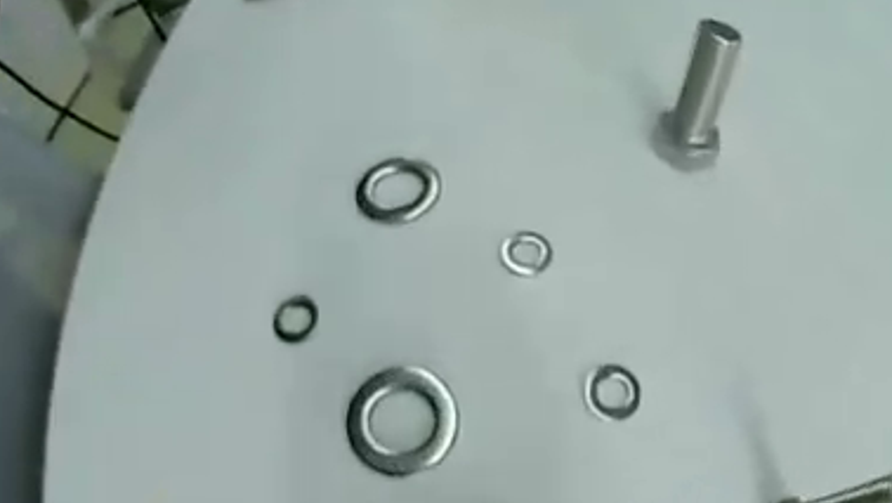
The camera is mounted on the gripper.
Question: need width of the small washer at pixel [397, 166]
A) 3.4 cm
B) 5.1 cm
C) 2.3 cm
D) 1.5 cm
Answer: A) 3.4 cm

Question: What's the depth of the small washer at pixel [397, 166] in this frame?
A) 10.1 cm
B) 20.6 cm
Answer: B) 20.6 cm

